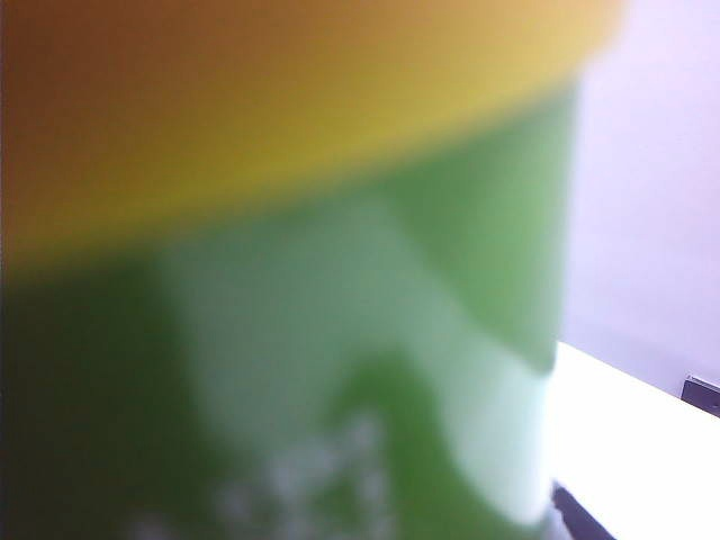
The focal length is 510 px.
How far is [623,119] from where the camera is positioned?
1.874 ft

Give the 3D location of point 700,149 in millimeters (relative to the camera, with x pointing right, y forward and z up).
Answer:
(344, 529, 123)

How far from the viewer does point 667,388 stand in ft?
2.149

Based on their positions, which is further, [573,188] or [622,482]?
[573,188]

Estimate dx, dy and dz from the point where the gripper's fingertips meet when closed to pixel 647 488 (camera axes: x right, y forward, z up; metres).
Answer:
(0.130, 0.125, -0.058)

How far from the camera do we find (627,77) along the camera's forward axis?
1.806 feet

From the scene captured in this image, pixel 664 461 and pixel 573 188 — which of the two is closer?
pixel 664 461

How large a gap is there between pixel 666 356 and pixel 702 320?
2.76 inches

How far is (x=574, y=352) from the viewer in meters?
0.302

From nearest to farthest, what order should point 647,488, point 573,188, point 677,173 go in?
point 647,488
point 677,173
point 573,188

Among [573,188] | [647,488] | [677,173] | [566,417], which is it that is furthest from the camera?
[573,188]

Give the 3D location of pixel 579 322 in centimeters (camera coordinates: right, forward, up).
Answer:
(29.8, 71.6, -7.5)

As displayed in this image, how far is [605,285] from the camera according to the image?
2.190 ft

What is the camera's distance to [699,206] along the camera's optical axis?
0.549 m

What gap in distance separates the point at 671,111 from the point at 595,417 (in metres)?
0.416

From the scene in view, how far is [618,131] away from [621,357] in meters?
0.300

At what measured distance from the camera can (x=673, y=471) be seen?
226 mm

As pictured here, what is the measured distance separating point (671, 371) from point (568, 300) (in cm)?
14.9

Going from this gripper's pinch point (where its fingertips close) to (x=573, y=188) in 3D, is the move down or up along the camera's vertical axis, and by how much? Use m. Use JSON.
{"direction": "up", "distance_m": 0.138}

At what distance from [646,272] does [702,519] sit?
1.552 ft

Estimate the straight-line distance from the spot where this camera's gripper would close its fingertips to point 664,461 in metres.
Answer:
0.203

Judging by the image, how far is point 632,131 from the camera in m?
0.569

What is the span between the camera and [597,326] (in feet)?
2.293

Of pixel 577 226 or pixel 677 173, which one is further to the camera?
pixel 577 226

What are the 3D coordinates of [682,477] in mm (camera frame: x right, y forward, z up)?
(137, 223, -91)

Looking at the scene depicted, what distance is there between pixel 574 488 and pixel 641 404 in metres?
0.068
